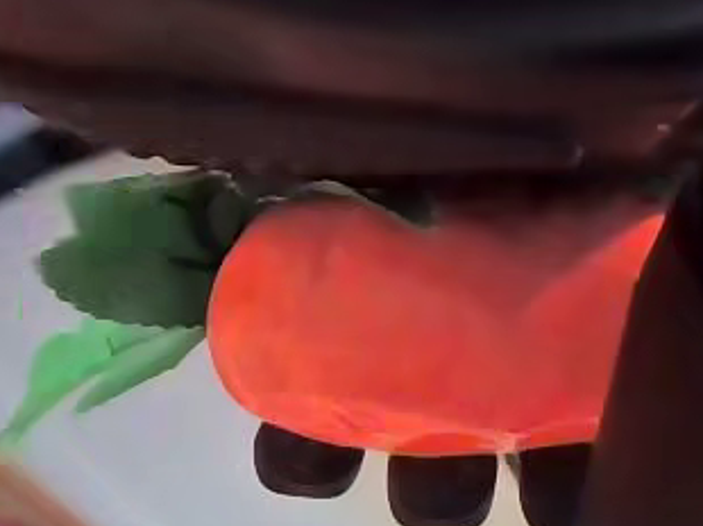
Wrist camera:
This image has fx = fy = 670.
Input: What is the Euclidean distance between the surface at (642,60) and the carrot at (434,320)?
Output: 1.9 in.
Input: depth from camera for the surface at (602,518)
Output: 2.3 in.
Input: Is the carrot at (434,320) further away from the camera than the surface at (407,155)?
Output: Yes.
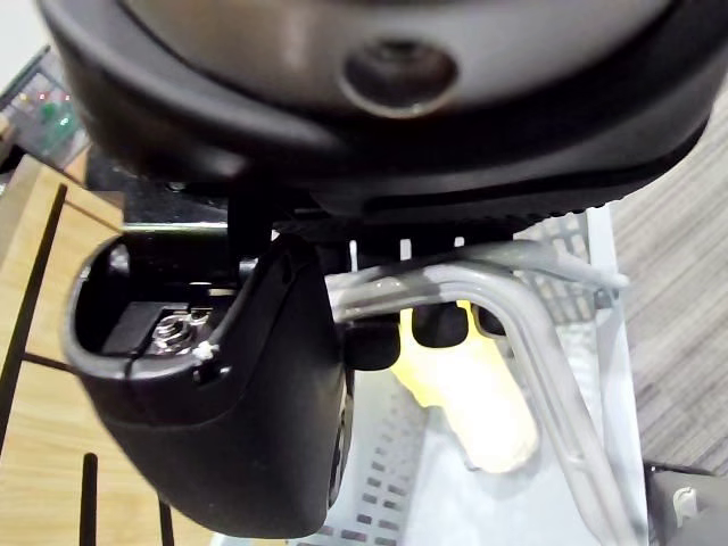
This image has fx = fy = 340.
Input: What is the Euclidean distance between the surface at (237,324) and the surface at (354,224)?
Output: 1.7 in.
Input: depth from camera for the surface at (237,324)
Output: 2.0 in.
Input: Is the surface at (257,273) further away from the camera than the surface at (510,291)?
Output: No.
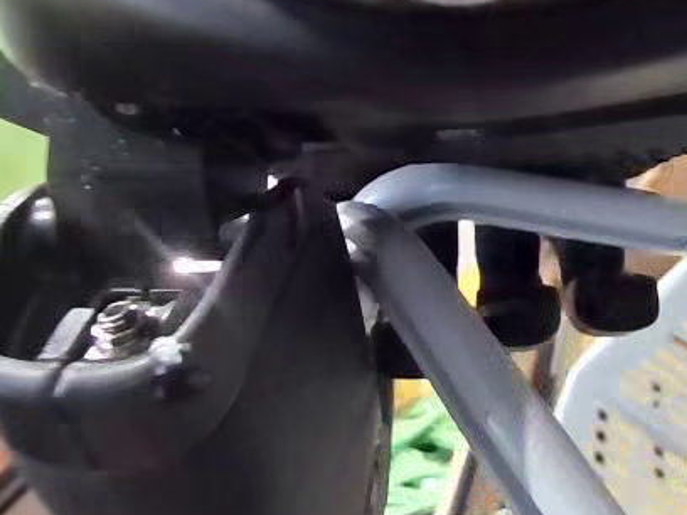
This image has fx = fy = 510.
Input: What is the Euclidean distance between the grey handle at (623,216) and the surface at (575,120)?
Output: 1.3 in.
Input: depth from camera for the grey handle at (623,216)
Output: 3.2 in.
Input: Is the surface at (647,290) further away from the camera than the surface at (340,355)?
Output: Yes.
